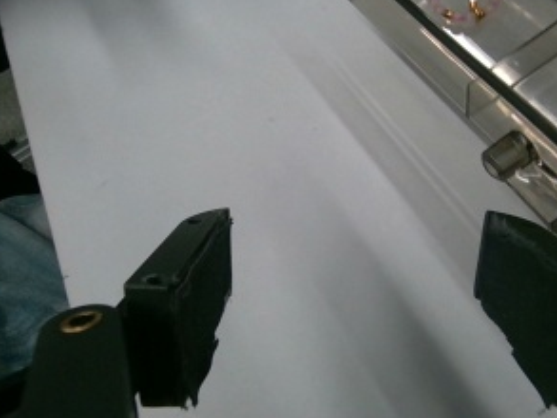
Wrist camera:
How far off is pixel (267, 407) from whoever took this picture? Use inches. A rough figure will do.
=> Depth: 6 in.
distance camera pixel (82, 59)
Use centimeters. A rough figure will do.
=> It's 26 cm away.
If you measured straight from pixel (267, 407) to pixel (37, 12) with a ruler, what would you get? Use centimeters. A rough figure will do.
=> It's about 30 cm.
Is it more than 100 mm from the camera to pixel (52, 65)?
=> Yes
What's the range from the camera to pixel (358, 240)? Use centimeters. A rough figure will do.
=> Depth: 16 cm.
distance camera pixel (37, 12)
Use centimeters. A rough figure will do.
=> That's 30 cm.
